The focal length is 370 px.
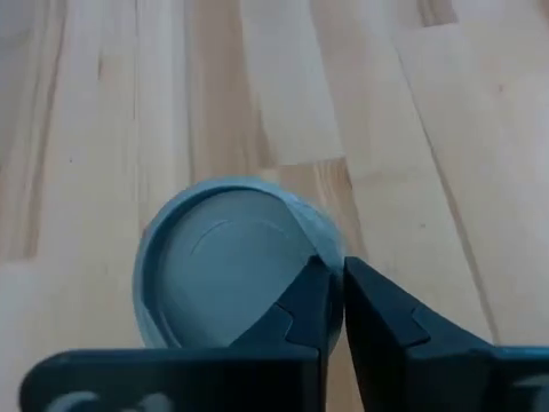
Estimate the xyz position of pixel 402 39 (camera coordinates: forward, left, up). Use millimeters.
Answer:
(211, -74, 97)

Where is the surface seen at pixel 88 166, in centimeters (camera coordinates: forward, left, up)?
(19.8, 9.6, 2.0)

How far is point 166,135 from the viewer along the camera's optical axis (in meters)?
0.201

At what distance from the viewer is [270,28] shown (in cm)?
22.4

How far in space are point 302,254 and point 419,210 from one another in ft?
0.282

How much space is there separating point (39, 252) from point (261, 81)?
0.462 feet

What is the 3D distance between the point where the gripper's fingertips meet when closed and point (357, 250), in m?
0.061

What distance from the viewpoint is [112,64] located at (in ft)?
0.737

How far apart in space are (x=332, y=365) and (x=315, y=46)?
0.171 meters

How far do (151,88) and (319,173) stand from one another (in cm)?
10.9

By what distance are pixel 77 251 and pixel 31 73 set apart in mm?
121

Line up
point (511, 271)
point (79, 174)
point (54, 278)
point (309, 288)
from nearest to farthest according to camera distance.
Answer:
point (309, 288) < point (511, 271) < point (54, 278) < point (79, 174)

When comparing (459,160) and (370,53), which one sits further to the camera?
(370,53)

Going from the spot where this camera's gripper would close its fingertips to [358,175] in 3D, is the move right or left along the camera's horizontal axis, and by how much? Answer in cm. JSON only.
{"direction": "right", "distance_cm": 2.4}

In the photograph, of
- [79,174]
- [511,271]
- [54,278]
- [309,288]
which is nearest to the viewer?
[309,288]

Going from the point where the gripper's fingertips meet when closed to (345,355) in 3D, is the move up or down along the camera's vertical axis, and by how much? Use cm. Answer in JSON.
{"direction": "down", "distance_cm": 4.1}

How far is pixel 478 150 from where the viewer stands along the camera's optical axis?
178mm

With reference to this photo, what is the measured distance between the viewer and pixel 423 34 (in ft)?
0.691

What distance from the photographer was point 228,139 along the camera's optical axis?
0.196 metres

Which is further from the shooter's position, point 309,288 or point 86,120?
point 86,120

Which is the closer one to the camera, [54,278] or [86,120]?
[54,278]

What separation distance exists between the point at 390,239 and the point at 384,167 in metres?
0.037

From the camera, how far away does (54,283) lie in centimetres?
17.5

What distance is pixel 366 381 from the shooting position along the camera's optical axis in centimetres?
7.9

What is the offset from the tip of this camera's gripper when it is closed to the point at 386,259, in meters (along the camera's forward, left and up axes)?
(0.055, -0.032, -0.004)

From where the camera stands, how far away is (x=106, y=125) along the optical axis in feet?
0.681

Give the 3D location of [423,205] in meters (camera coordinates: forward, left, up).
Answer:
(0.171, -0.071, 0.000)
